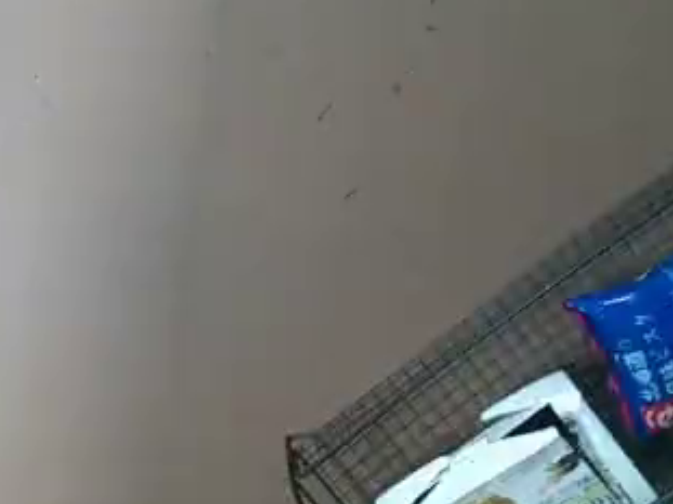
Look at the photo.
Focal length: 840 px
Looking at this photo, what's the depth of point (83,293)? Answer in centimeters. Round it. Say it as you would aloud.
fifty-six centimetres
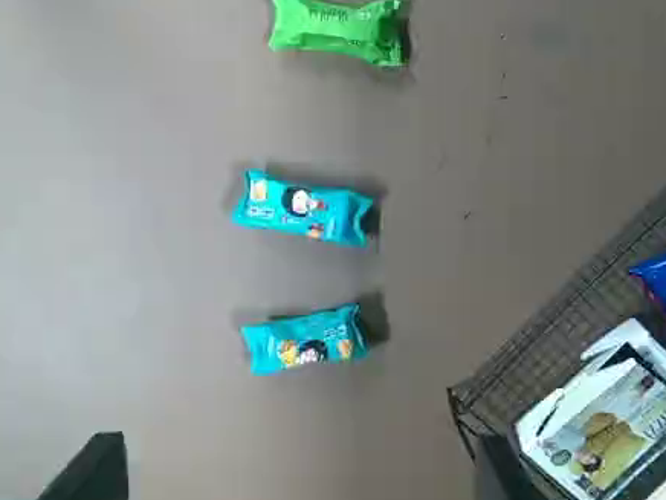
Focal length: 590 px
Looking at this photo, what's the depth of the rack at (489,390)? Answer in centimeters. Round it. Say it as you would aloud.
sixty centimetres
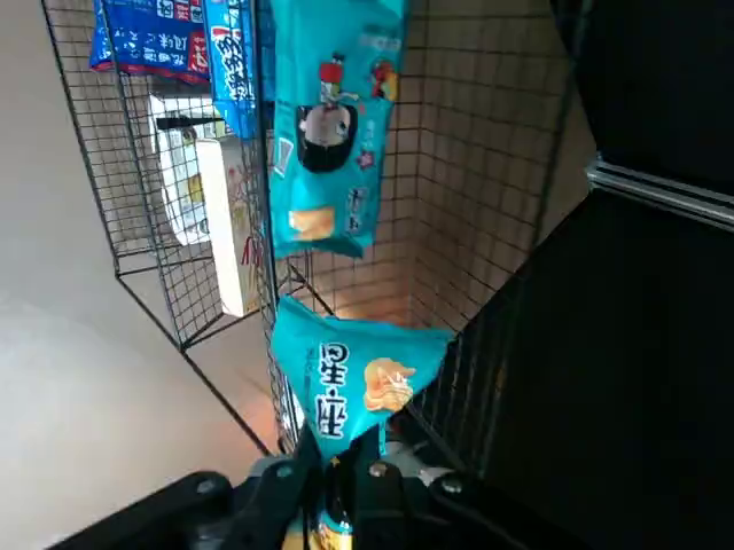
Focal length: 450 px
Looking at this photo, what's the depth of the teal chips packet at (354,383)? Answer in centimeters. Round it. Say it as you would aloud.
thirteen centimetres
